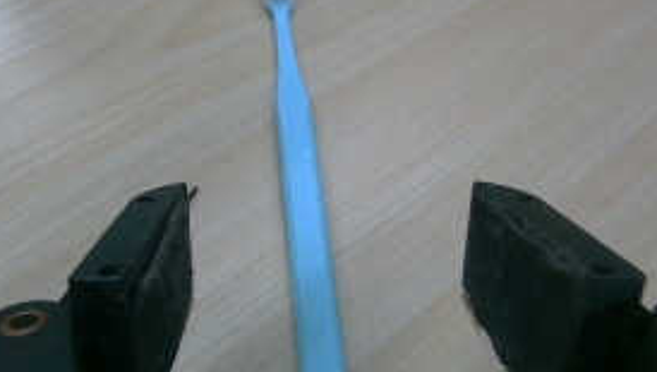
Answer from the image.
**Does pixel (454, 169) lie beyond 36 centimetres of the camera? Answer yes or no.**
No.

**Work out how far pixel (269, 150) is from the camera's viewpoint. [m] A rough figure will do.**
0.18 metres, roughly.

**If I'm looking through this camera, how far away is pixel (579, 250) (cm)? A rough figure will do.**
Around 8 centimetres.

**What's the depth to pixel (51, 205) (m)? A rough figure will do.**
Maybe 0.16 metres.

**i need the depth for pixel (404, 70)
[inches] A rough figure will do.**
Its depth is about 8 inches.

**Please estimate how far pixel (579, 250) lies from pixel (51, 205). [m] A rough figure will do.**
Best guess: 0.15 metres.

